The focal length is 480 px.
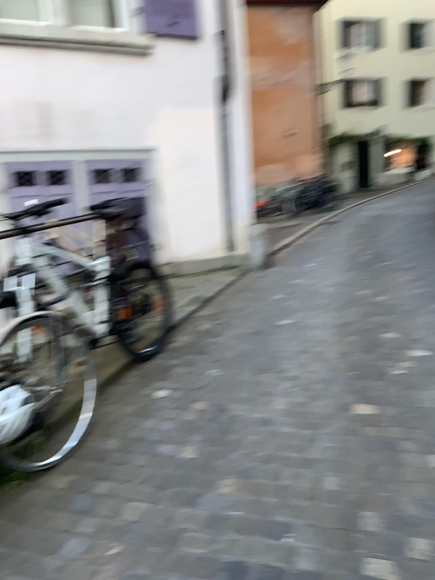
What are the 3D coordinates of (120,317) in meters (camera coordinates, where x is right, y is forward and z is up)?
(-0.61, 3.04, -0.21)

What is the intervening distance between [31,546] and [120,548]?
13.0 inches

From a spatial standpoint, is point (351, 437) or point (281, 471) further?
point (351, 437)

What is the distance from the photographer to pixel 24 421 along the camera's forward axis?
2168 mm

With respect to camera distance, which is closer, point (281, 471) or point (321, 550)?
point (321, 550)

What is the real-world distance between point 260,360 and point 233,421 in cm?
85

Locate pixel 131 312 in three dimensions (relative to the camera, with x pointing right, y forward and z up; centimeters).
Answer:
(-56, 318, -19)

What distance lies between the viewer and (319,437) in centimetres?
234

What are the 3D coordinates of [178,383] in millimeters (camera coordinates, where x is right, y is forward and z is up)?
(-237, 3045, -626)

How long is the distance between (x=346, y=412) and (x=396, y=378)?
22.2 inches

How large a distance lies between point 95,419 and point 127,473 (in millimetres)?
562

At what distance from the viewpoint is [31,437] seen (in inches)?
94.1

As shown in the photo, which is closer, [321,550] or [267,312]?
[321,550]

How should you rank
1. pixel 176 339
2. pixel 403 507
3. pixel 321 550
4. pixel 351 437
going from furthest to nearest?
pixel 176 339 → pixel 351 437 → pixel 403 507 → pixel 321 550

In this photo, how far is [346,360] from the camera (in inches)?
128

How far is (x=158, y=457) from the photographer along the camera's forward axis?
225 centimetres

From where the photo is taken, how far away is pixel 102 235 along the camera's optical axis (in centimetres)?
315

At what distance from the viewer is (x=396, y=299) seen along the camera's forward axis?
178 inches

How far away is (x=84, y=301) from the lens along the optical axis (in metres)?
2.83

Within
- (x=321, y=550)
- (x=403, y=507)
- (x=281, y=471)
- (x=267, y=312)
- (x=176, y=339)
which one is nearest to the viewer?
(x=321, y=550)

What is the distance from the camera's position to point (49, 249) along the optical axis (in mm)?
2605

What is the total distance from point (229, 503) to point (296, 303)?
2.93 m

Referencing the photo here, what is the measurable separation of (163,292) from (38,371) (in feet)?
5.11
